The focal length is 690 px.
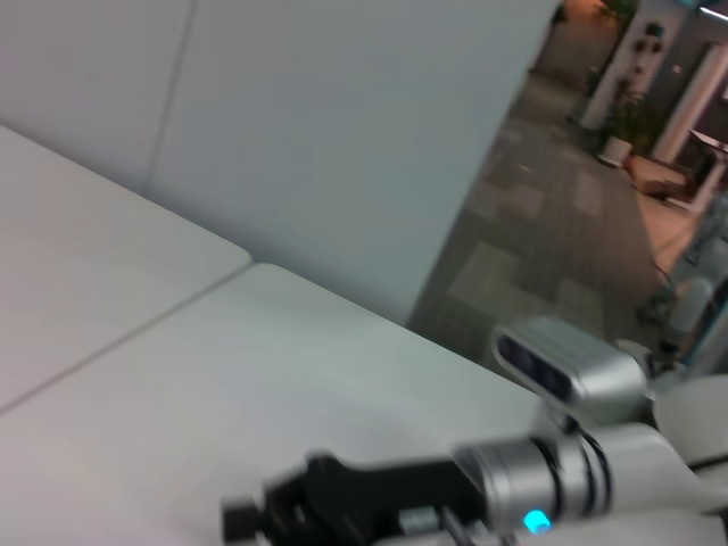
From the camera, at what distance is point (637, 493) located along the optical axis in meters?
0.407

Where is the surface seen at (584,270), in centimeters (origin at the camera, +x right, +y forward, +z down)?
(110.2, 336.6, -3.2)

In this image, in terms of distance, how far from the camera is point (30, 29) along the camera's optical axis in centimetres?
87.7

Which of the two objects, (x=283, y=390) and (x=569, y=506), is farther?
(x=283, y=390)

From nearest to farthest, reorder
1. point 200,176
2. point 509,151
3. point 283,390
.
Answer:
1. point 283,390
2. point 200,176
3. point 509,151

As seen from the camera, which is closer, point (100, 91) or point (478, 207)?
point (100, 91)

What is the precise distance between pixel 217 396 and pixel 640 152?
6.203m

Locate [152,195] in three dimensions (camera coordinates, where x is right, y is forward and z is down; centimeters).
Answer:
(-26.5, 91.0, -10.7)

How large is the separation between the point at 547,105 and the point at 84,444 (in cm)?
657.6

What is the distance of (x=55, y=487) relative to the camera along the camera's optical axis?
0.455m

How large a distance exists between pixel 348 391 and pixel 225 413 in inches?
5.33

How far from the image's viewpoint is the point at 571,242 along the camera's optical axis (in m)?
3.682

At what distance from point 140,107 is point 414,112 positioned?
1.149 ft

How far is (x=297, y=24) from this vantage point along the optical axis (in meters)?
0.777

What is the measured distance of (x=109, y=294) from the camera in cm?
67.3

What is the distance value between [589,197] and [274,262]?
14.045 ft

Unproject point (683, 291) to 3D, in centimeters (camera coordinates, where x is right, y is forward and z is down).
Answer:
(89.6, 191.8, 4.1)

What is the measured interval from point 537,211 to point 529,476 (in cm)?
377.8

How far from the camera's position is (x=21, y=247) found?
2.275 ft

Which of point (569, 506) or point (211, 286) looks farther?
point (211, 286)

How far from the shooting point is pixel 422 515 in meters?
0.379

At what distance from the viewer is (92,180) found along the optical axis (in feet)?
2.908

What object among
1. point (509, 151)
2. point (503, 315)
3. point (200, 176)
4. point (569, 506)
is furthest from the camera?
point (509, 151)
